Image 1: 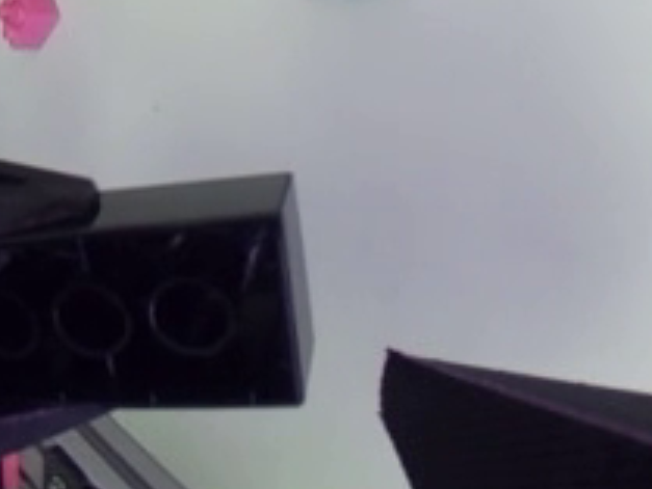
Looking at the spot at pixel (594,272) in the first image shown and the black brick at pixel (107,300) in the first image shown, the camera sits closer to the black brick at pixel (107,300) in the first image shown.
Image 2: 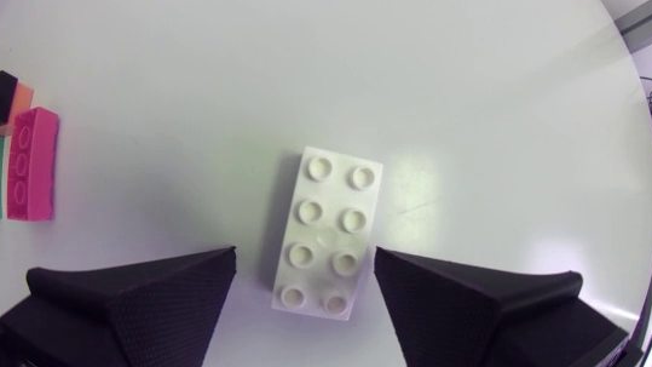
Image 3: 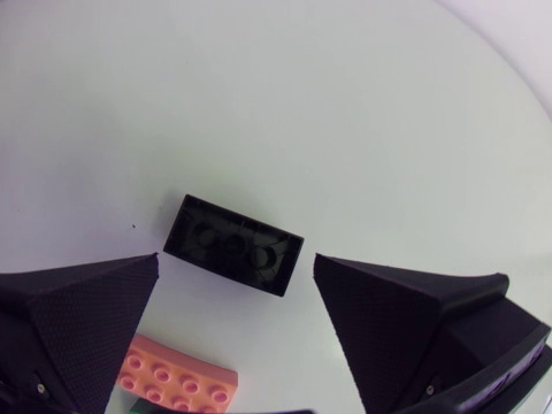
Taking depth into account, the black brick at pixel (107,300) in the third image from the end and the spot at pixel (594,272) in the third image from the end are 0.144 m apart.
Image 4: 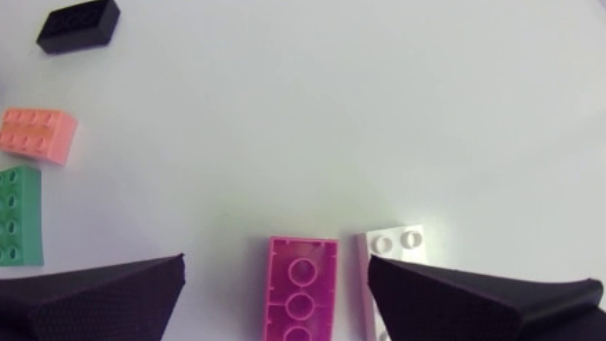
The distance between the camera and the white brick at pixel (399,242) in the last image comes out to 0.145 m.
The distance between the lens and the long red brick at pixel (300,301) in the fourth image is 0.134 m.
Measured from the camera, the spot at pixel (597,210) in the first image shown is 0.193 m away.
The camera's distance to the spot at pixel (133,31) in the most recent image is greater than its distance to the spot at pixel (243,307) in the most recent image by 0.037 m.
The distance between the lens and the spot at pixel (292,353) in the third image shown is 0.140 m.
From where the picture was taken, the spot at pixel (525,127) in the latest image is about 0.193 m away.
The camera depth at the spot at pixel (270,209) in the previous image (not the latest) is 0.153 m.
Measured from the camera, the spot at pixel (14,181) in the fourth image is 0.131 m away.
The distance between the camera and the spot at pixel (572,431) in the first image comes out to 0.070 m.
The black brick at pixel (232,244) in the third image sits 0.125 m from the camera.
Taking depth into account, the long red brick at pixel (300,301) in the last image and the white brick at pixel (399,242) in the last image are 0.055 m apart.
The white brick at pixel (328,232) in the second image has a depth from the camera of 0.106 m.
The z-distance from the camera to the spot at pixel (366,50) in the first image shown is 0.233 m.
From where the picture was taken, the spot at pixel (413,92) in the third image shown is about 0.192 m away.
